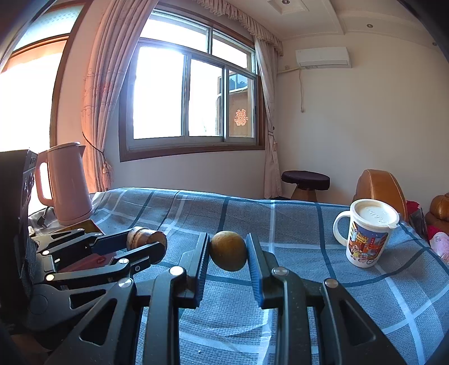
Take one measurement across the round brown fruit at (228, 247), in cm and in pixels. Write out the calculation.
Physical size ≈ 2.8 cm
Opposite edges: (228, 230), (228, 271)
Apparent size = 271 - 230 = 41 px
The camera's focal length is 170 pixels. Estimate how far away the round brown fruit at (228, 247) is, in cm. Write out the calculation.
Depth = focal length × physical size / apparent size = 170 × 2.8 / 41 = 11.6 cm
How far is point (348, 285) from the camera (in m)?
0.182
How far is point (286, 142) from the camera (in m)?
2.349
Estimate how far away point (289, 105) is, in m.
2.170
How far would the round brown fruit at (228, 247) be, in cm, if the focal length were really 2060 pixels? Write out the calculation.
Depth = focal length × physical size / apparent size = 2060 × 2.8 / 41 = 140.7 cm
